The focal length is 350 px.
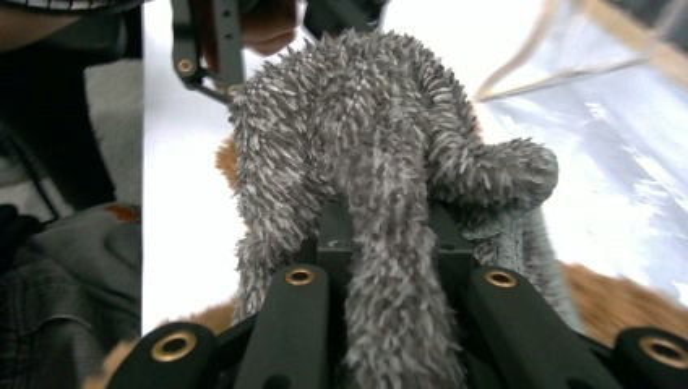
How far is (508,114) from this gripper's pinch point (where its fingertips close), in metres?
0.264

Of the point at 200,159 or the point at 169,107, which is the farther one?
the point at 169,107

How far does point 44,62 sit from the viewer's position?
12.59 inches

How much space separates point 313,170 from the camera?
9.7cm

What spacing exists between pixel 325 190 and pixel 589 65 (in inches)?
15.63

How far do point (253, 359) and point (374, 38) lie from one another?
0.111 m

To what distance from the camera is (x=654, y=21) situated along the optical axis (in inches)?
16.17

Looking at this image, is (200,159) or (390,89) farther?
(200,159)

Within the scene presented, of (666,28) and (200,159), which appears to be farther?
(666,28)

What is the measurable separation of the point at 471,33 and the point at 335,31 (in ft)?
0.944

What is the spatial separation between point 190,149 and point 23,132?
24.4 cm

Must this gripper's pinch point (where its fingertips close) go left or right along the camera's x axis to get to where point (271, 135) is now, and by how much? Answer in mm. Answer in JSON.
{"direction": "left", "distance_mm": 29}

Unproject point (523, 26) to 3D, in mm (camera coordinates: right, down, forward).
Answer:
(209, -196, 408)

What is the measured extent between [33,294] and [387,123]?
31.0 cm

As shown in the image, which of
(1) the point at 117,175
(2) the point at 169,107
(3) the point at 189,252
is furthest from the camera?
(1) the point at 117,175

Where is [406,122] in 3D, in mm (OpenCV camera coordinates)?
(16, -19, 91)

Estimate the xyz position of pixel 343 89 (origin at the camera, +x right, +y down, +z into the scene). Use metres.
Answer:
(0.000, -0.030, 0.100)

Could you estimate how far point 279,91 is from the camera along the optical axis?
108 mm

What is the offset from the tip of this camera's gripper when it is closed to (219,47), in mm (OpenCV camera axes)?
(-62, -70, 39)

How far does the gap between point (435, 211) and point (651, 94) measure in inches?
15.12

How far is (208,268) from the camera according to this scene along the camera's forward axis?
0.759 ft

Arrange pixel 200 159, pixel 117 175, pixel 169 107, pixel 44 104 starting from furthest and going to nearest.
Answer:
pixel 117 175
pixel 44 104
pixel 169 107
pixel 200 159

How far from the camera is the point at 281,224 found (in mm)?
91

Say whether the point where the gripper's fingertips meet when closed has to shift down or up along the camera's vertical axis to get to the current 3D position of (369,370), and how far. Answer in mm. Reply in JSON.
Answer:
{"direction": "down", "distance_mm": 23}

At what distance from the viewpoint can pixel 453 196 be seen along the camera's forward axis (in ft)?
0.297

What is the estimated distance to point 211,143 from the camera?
29.5cm

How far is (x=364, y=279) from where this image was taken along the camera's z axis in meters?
0.070
